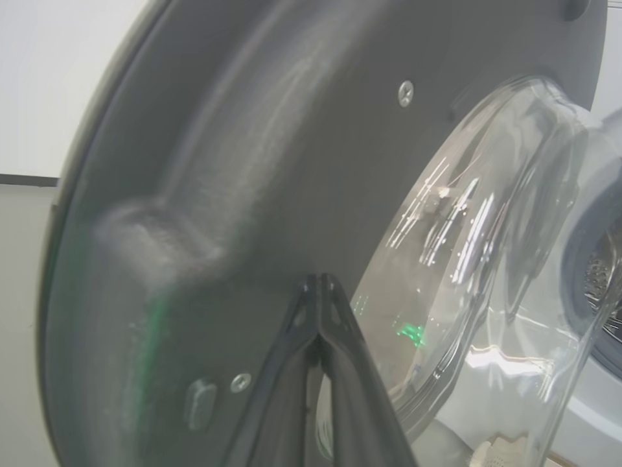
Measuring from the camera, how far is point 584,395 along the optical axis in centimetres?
41.0

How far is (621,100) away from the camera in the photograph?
0.302m

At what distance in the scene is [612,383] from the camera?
390mm

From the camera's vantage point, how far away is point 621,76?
296mm

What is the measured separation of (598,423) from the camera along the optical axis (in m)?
0.405
